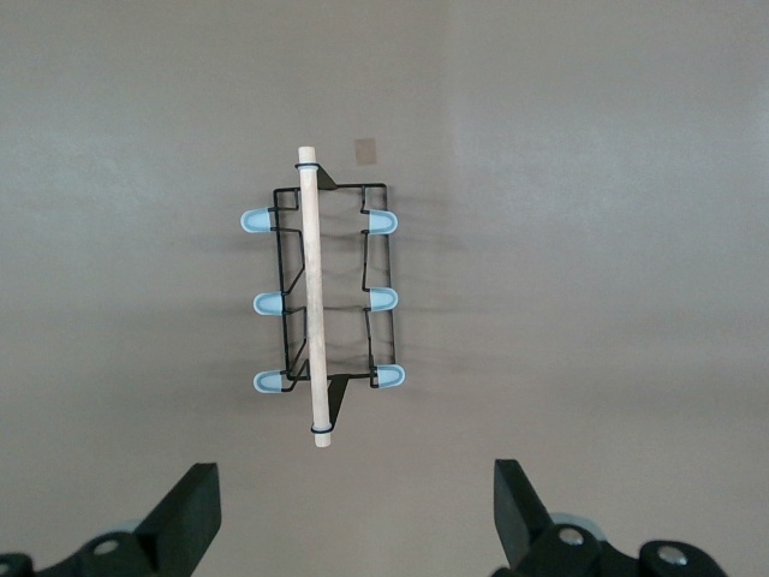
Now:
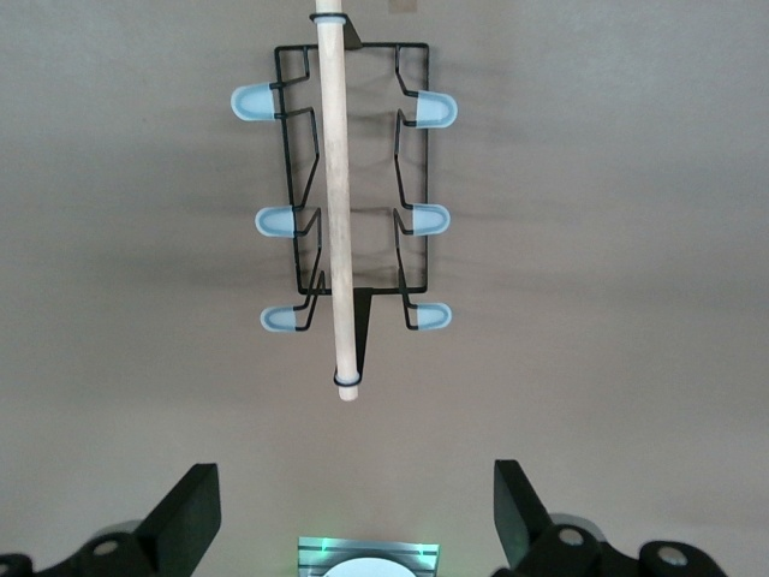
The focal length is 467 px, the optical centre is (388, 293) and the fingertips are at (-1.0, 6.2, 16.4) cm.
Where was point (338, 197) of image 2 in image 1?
[313, 281]
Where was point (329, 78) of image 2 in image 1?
[307, 202]
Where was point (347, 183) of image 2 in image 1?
[320, 272]
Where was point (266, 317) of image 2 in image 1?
[258, 381]
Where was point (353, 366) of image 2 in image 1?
[326, 416]
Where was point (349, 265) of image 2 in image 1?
[321, 331]
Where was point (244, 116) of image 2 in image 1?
[249, 229]
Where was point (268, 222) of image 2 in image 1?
[263, 304]
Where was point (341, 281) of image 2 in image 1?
[316, 344]
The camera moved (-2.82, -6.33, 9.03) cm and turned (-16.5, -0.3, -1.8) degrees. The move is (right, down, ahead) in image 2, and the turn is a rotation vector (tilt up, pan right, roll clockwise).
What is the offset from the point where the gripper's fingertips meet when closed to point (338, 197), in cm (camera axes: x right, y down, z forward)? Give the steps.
Same point in image 1: (313, 281)
Lens distortion: small
With the camera's turn undone = (313, 281) rotated by (16.5, 0.3, 1.8) degrees = (314, 139)
Shift in y = 139 - 197 = -58 px
Pixels from centre = 139 - 293 = -154 px
Depth = (focal length · move down - pixels from centre · move ahead) / shift = (467 · (-6.33) - (-154) · 9.03) / (-58) = (-2956.11 - (-1390.62)) / (-58) = -1565.49 / (-58) = 27.0 cm
Right of the camera = (x - centre x) · depth / focal length = (338 - 388) · 27.0 / 467 = -2.9 cm
Down from the camera = (y - centre y) · depth / focal length = (197 - 293) · 27.0 / 467 = -5.6 cm
Offset = (right, down, depth) - fingertips = (-2.9, -5.6, 27.0) - (-1.0, 6.2, 16.4) = (-1.9, -11.8, 10.6) cm
Would the fingertips close on that exact spot? no
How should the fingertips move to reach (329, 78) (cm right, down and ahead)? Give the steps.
Same point in image 1: (307, 202)
Lens distortion: small
With the camera's turn undone = (307, 202) rotated by (16.5, 0.3, 1.8) degrees = (306, 47)
Shift in y = 47 - 78 = -31 px
Pixels from centre = 47 - 293 = -246 px
Depth = (focal length · move down - pixels from centre · move ahead) / shift = (467 · (-6.33) - (-246) · 9.03) / (-31) = (-2956.11 - (-2221.38)) / (-31) = -734.73 / (-31) = 23.7 cm
Right of the camera = (x - centre x) · depth / focal length = (329 - 388) · 23.7 / 467 = -3.0 cm
Down from the camera = (y - centre y) · depth / focal length = (78 - 293) · 23.7 / 467 = -10.9 cm
Offset = (right, down, depth) - fingertips = (-3.0, -10.9, 23.7) - (-1.0, 6.2, 16.4) = (-2.0, -17.1, 7.3) cm
Would the fingertips close on that exact spot? no
